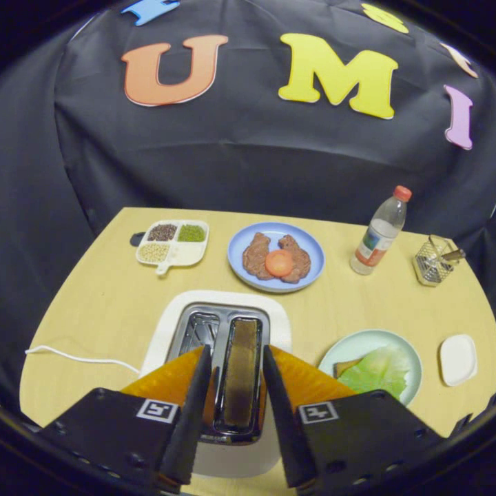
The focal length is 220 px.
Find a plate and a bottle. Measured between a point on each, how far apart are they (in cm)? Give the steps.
Plate: pixel (275, 229), depth ~ 53.3 cm
Bottle: pixel (389, 219), depth ~ 34.9 cm
Offset across the image ~ 19.7 cm
Depth offset = 53.3 - 34.9 = 18.4 cm
Distance = sqrt(offset across the image**2 + depth offset**2) = sqrt(19.7**2 + 18.4**2) = 27.0 cm
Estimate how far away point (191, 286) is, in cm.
41.4
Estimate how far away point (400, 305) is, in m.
0.383
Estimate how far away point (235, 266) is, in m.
0.444
